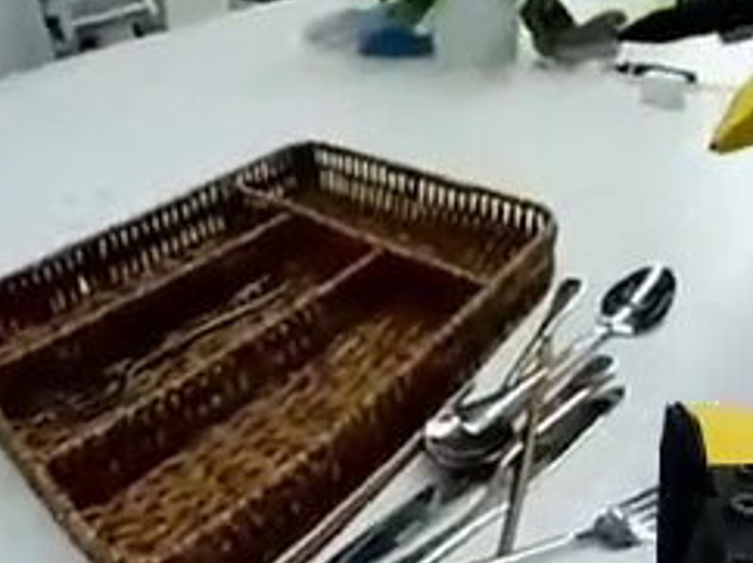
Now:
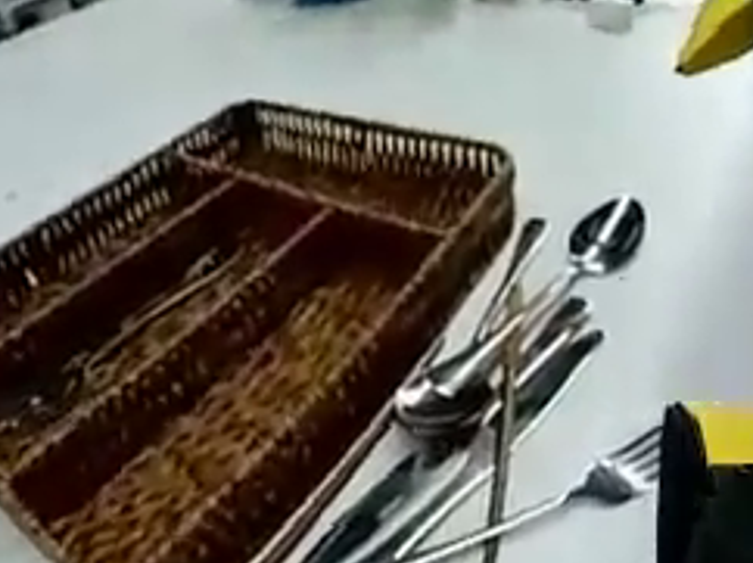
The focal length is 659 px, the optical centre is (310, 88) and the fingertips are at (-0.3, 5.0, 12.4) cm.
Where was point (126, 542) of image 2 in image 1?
[150, 536]
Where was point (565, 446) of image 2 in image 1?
[578, 491]
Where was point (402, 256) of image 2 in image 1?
[444, 299]
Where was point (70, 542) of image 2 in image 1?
[97, 528]
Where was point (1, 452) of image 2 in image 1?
[38, 440]
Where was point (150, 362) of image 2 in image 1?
[193, 373]
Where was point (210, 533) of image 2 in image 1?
[235, 532]
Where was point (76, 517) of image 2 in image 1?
[103, 508]
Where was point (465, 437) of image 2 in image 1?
[485, 472]
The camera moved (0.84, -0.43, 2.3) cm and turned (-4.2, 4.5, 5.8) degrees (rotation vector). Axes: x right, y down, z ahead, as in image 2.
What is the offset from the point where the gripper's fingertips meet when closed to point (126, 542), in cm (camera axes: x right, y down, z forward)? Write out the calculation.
Same point in image 1: (150, 536)
Lens distortion: large, but it has little effect on this depth
Corrected for the turn = (150, 536) rotated by (4.2, -4.5, -5.8) degrees = (146, 492)
Disparity in y = 492 − 542 = -50 px
Pixels from centre = 492 − 88 = 404 px
Depth = (focal length × move down − pixels from centre × move ahead) ÷ disparity = (659 × (-0.43) − 404 × 2.3) ÷ (-50) = (-283.37 − 929.2) ÷ (-50) = -1212.57 ÷ (-50) = 24.3 cm
Right of the camera ≈ -8.5 cm
Down from the camera ≈ 21.1 cm
From the fingertips = (right, down, depth) − fingertips = (-8.5, 21.1, 24.3) − (-0.3, 5.0, 12.4) = (-8.2, 16.1, 11.9) cm
Between the fingers? no
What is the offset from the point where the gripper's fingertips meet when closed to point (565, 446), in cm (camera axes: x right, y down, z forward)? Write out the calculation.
Same point in image 1: (578, 491)
Lens distortion: too large to triangulate
Estimated depth ≈ 25.7 cm
Right of the camera ≈ 11.8 cm
Down from the camera ≈ 16.6 cm
From the fingertips = (right, down, depth) − fingertips = (11.8, 16.6, 25.7) − (-0.3, 5.0, 12.4) = (12.1, 11.6, 13.3) cm
Between the fingers? no
